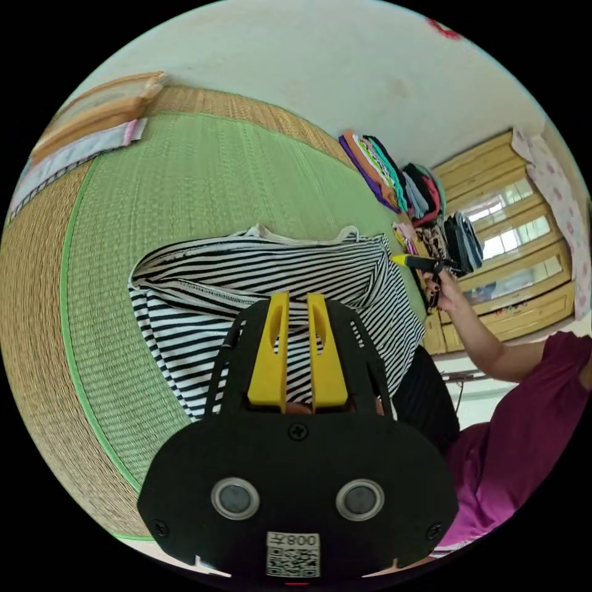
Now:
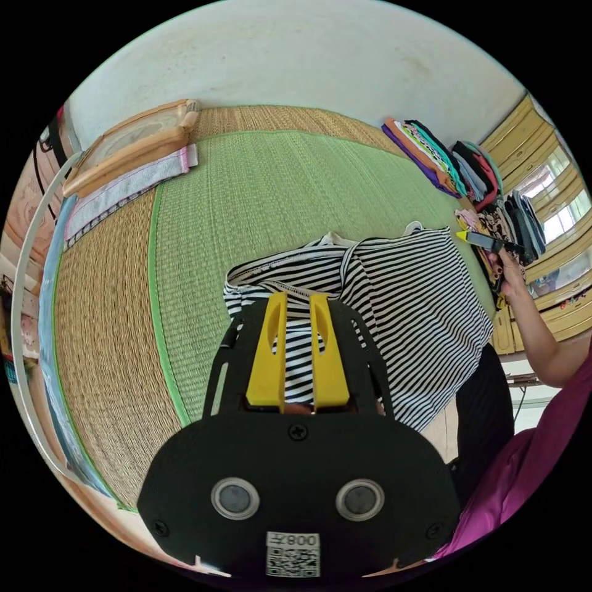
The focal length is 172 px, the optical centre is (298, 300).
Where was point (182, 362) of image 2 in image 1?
[87, 363]
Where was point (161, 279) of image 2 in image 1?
[72, 262]
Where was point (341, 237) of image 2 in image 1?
[270, 231]
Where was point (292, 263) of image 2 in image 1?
[210, 253]
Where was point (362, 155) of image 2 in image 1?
[311, 158]
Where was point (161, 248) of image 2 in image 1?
[78, 226]
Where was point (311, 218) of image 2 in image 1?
[241, 208]
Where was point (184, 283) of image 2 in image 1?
[92, 269]
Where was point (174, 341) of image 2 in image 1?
[78, 337]
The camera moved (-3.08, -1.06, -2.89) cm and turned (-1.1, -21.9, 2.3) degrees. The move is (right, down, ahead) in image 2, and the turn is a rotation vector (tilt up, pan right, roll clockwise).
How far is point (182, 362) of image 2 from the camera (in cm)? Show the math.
Same point in image 1: (87, 363)
Lens distortion: too large to triangulate
Estimated depth ≈ 24.3 cm
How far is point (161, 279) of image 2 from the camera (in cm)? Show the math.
Same point in image 1: (72, 262)
Lens distortion: too large to triangulate
Estimated depth ≈ 26.9 cm
